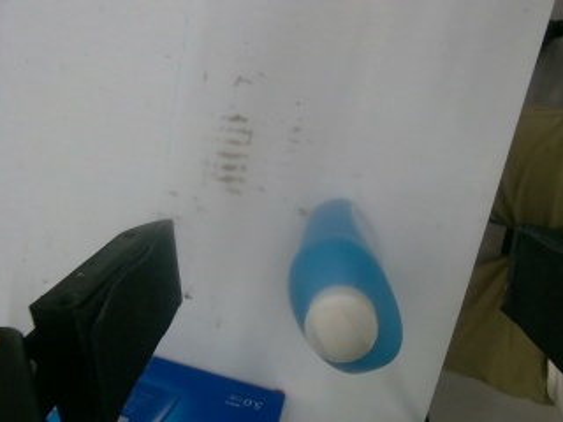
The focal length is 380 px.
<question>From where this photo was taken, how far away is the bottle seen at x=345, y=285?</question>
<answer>The camera is 176 mm from the bottle seen at x=345, y=285.</answer>
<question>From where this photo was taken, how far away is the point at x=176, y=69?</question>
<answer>The camera is 353 mm from the point at x=176, y=69.</answer>
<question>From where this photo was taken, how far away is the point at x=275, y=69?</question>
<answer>The camera is 339 mm from the point at x=275, y=69.</answer>
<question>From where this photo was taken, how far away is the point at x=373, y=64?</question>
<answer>The camera is 325 mm from the point at x=373, y=64.</answer>
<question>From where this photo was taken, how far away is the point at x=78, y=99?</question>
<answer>The camera is 374 mm from the point at x=78, y=99.</answer>
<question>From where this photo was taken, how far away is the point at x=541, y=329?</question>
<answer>The camera is 80 mm from the point at x=541, y=329.</answer>
